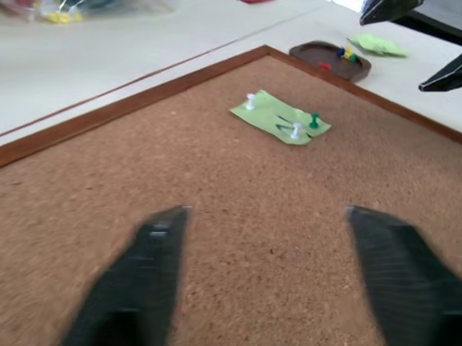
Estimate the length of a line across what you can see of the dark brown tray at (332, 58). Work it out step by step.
Real size ≈ 9.5 cm
Edge pixels: (299, 45), (368, 73)
Size in the image = √((368 − 299)² + (73 − 45)²) = 74 px
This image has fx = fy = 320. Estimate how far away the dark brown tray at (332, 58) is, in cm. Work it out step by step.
Distance from the camera = focal length × real size / size in the image = 320 × 9.5 / 74 = 41.1 cm
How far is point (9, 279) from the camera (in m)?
0.144
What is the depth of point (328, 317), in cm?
15.6
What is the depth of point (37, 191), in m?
0.182
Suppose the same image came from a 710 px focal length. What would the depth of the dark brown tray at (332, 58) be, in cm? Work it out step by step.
Distance from the camera = focal length × real size / size in the image = 710 × 9.5 / 74 = 91.1 cm
